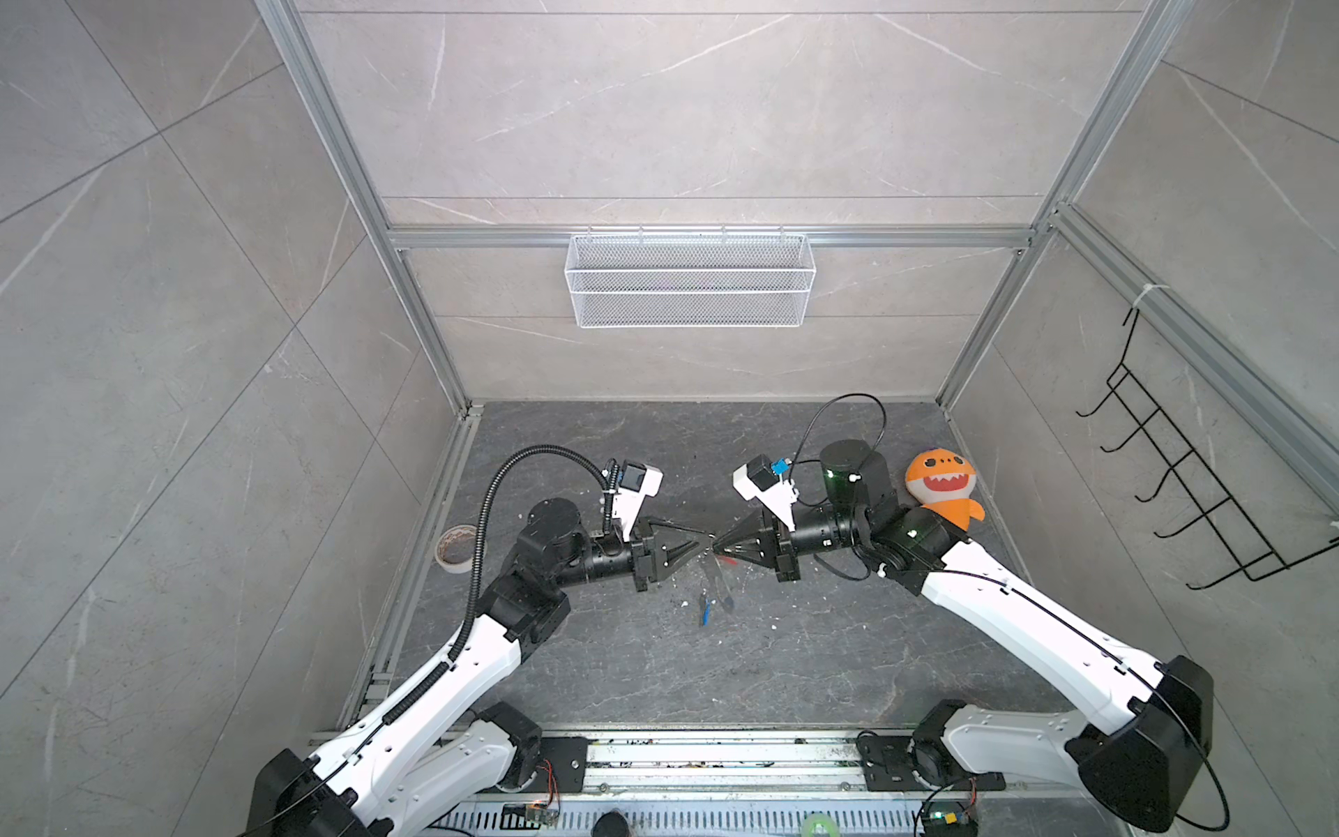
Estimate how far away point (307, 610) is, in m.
0.768
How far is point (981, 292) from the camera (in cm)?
104.1
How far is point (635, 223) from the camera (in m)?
0.927
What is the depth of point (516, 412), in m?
1.213
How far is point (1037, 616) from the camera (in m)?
0.458
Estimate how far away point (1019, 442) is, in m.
1.030
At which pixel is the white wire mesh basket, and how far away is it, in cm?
(770, 286), 90.1 cm
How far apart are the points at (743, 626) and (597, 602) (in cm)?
26.3
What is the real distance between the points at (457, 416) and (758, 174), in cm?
88.5
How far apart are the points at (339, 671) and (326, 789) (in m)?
0.471
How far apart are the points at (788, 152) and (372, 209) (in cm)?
71.3
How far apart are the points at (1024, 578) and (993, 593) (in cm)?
65.6
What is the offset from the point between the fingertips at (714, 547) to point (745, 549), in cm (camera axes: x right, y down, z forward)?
3.9, 0.2, -0.2
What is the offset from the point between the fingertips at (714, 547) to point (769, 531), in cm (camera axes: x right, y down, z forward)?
6.3, -2.8, -4.7
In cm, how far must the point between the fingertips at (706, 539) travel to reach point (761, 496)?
10.4
